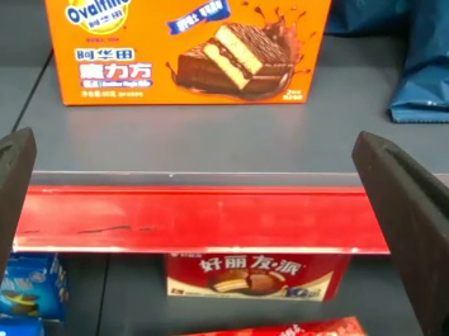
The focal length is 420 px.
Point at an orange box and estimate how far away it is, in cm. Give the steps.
Location: (189, 22)
Opposite edges: (50, 23), (325, 20)
Size in the image = sqrt((325 - 50)**2 + (23 - 20)**2) = 275 px
Actual size ~ 18.0 cm
Distance from the camera = focal length * actual size / size in the image = 420 * 18.0 / 275 = 27.5 cm
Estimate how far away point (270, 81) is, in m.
0.303
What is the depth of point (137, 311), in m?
0.596
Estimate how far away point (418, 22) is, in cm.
30.5
